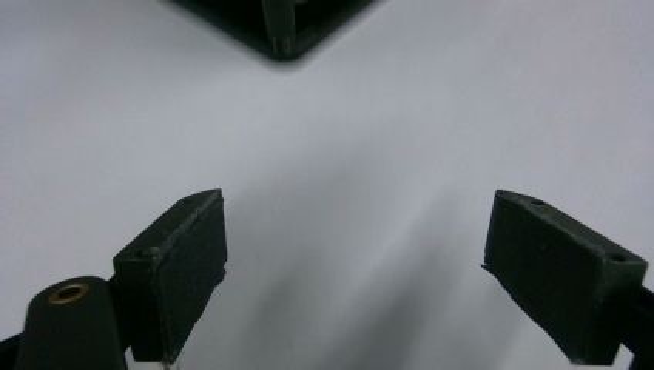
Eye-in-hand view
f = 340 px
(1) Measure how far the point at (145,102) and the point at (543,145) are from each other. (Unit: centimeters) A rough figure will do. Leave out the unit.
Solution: 21
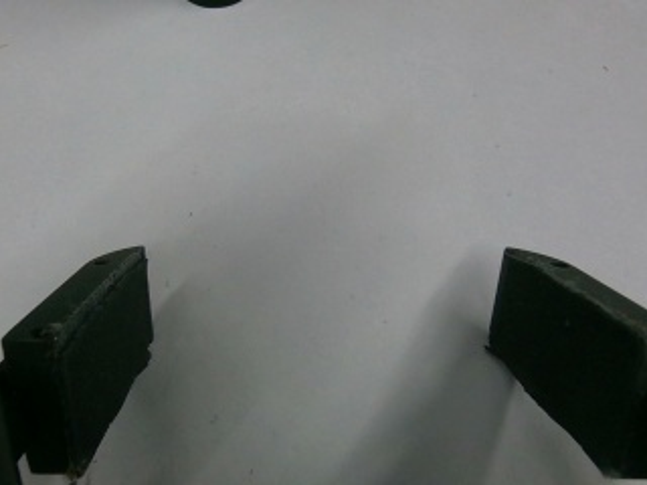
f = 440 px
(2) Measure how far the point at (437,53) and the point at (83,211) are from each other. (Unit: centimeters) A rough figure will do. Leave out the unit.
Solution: 13
